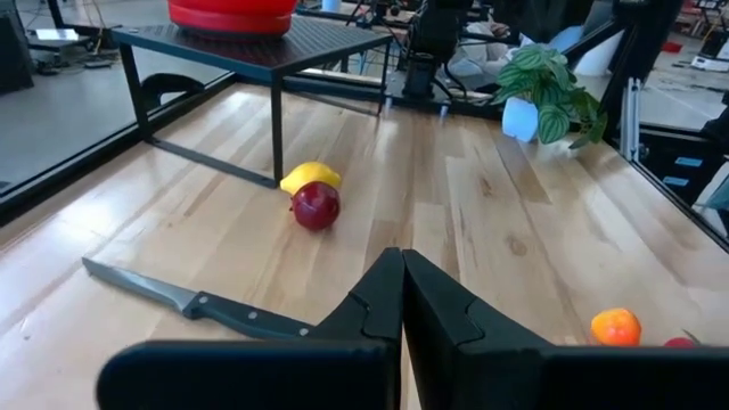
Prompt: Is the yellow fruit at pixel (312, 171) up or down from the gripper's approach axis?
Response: Move the gripper down.

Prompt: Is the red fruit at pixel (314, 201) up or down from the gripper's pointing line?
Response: It's down in the gripper's frame.

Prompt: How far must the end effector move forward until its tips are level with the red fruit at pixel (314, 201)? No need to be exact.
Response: Roughly 24 cm ahead of the tips.

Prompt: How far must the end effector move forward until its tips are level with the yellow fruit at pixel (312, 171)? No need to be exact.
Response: Roughly 29 cm ahead of the tips.

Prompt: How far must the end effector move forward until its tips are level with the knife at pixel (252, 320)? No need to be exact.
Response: Roughly 12 cm ahead of the tips.

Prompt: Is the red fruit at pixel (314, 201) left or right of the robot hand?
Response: Left, I think.

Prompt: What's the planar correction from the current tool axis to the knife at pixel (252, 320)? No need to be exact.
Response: It's 9 cm left and 11 cm down in the gripper's frame.

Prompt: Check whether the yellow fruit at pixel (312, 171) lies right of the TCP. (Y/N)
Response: N

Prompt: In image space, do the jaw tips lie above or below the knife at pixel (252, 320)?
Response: The jaw tips appear above the knife at pixel (252, 320) in the image.

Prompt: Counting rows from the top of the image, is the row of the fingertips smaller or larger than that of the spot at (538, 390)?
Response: The row number is smaller for the fingertips.

